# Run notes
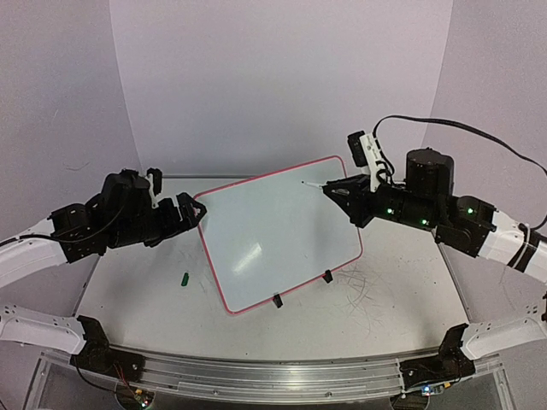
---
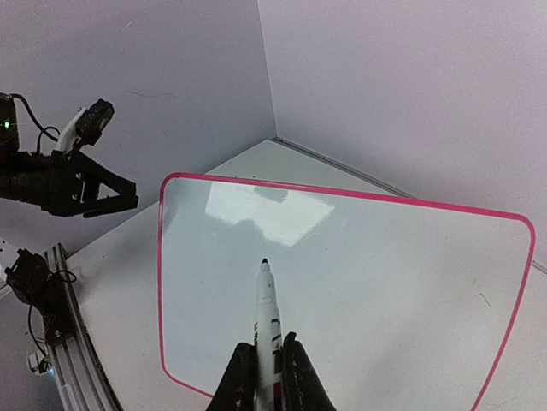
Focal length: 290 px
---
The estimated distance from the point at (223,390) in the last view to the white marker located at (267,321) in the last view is 3.8cm.
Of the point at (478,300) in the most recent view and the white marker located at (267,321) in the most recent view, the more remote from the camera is the point at (478,300) in the most recent view.
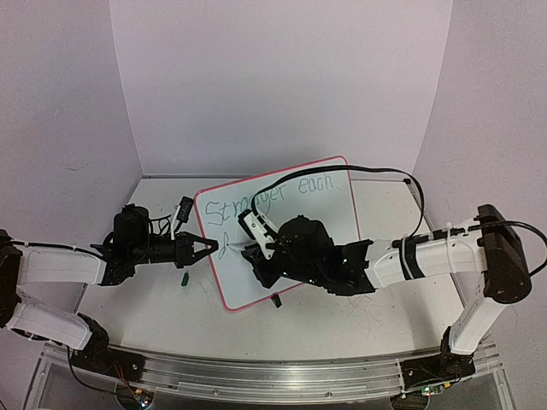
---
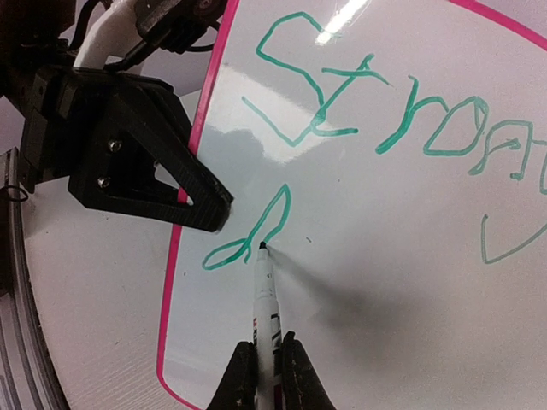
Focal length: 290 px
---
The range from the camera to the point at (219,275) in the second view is 31.9cm.
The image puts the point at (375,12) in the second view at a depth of 47.0cm.
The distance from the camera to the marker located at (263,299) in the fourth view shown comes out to 10.3cm.
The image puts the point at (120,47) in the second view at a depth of 53.9cm.
